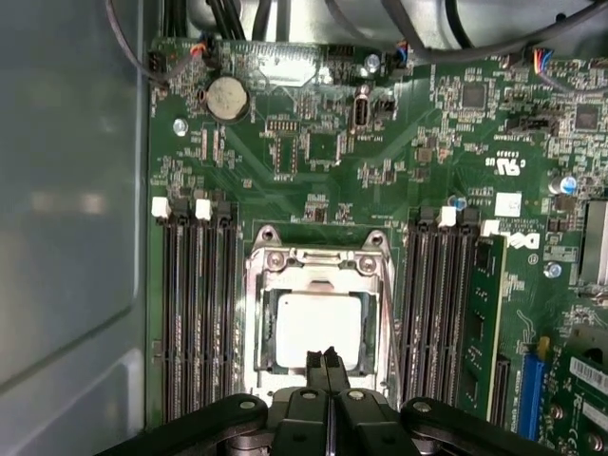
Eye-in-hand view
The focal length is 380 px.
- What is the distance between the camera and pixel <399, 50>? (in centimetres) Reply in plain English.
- The estimated depth of pixel <399, 50> from the camera is 16.6 centimetres.
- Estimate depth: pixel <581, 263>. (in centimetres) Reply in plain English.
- The range from the camera to pixel <581, 263> is 19.4 centimetres.
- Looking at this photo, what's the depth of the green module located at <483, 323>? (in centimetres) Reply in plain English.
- From where the picture was taken, the green module located at <483, 323> is about 17.5 centimetres away.
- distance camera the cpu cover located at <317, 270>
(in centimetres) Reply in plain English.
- Looking through the camera, the cpu cover located at <317, 270> is about 18.8 centimetres away.
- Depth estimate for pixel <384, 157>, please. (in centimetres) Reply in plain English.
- The z-distance from the camera to pixel <384, 157> is 19.0 centimetres.
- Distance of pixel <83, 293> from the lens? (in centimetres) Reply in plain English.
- The camera is separated from pixel <83, 293> by 14.4 centimetres.
